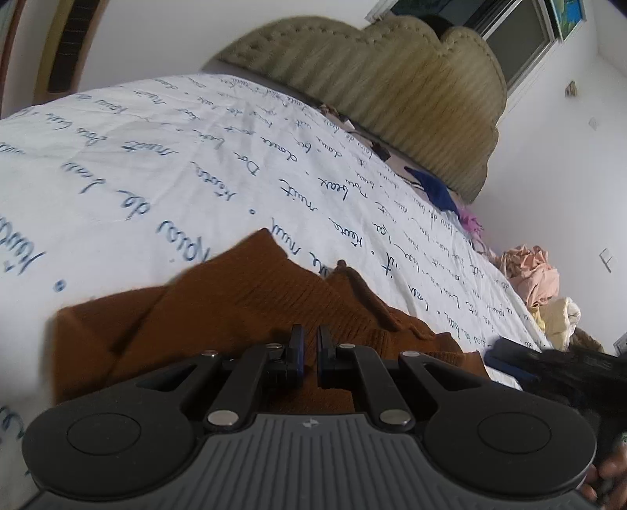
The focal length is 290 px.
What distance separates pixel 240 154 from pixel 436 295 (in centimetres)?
29.2

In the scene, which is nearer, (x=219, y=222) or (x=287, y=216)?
(x=219, y=222)

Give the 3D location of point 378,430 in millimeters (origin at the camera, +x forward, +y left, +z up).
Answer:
(55, -15, -36)

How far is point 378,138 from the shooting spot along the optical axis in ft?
4.047

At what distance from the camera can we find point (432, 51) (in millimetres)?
914

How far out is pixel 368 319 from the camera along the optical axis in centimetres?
20.6

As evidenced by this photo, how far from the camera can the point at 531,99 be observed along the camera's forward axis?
4.437 feet

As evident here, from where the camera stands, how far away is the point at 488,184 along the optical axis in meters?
2.014

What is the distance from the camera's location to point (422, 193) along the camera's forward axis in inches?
40.49

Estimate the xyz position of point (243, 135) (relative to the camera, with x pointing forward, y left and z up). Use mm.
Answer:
(288, 71, 136)

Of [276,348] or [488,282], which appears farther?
[488,282]

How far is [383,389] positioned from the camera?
0.234 feet

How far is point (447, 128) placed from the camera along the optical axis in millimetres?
1320

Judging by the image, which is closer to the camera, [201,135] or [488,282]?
[201,135]

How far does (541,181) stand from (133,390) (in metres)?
2.531

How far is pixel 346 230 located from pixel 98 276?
0.760 feet

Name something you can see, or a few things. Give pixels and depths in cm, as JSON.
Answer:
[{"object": "small brown knitted garment", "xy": [243, 302], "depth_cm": 15.0}, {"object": "padded olive headboard", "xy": [392, 98], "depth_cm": 107.1}]

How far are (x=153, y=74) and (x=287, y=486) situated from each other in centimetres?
101.4
